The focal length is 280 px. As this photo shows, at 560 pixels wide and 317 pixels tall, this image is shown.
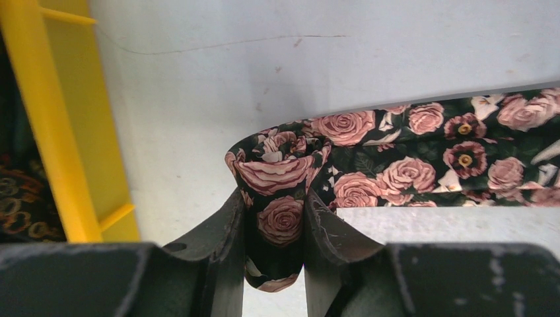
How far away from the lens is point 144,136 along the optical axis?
20.2 centimetres

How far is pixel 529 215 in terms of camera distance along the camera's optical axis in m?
0.19

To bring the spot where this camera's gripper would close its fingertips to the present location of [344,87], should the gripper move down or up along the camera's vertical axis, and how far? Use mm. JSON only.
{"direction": "up", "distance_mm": 62}

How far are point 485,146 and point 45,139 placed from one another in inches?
9.46

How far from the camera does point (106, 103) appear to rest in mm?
192

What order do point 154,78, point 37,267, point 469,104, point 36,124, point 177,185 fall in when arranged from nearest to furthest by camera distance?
point 37,267 → point 36,124 → point 469,104 → point 154,78 → point 177,185

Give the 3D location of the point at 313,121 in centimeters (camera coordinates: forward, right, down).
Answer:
(17.8, 1.9, -2.4)

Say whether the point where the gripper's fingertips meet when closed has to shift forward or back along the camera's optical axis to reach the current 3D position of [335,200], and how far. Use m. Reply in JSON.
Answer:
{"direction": "forward", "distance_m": 0.039}

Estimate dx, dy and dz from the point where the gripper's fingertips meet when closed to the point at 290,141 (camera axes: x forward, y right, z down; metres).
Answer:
(0.002, 0.007, -0.027)

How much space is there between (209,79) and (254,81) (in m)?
0.03

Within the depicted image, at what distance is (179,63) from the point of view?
0.18 m

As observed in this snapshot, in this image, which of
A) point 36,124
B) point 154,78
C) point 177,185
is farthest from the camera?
point 177,185

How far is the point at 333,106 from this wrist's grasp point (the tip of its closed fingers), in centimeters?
6.9

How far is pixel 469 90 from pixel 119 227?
244 millimetres

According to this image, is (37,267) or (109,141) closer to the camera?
(37,267)

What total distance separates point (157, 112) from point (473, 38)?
20.1cm

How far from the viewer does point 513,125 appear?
0.538ft

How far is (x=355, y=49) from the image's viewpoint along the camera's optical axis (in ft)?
0.55

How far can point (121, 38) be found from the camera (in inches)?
7.21

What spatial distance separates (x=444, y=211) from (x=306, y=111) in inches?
4.56

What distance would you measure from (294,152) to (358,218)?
0.09m

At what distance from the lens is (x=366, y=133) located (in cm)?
17.4

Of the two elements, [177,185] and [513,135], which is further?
[177,185]

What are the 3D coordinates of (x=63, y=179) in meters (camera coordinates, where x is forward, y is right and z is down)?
(0.147, -0.115, 0.011)

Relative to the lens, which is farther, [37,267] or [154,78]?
[154,78]

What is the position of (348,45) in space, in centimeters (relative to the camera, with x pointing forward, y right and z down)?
(16.8, 3.9, -6.7)

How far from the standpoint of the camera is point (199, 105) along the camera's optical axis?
7.49 inches
